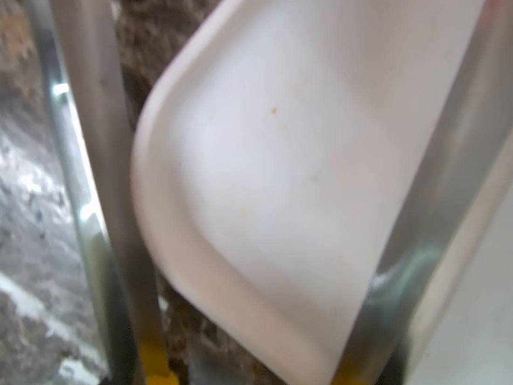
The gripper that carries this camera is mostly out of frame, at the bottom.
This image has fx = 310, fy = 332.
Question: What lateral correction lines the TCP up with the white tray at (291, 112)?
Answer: right by 0.011 meters

